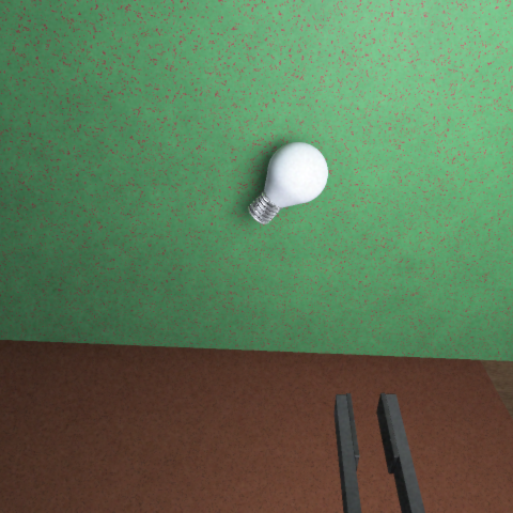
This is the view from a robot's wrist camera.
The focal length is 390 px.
**Question:** depth from camera for the bulb
**Answer:** roughly 335 millimeters

**Question:** For alignment with the bulb, what lateral step should the arm take?
**Answer:** left by 24 millimeters

**Question:** Point [511, 181] within 200 millimeters of the fingers' ends?
**Answer:** nope

**Question:** Relative to my fingertips, how far to the side is point [228, 6]?
**Answer:** left by 73 millimeters

